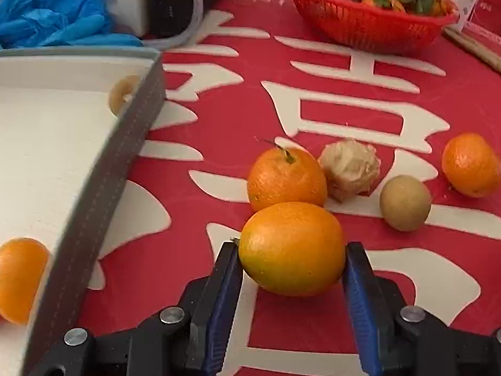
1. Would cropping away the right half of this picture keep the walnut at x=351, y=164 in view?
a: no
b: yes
a
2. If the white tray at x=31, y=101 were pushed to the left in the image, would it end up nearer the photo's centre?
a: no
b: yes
a
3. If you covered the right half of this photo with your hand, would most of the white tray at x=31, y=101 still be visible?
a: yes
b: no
a
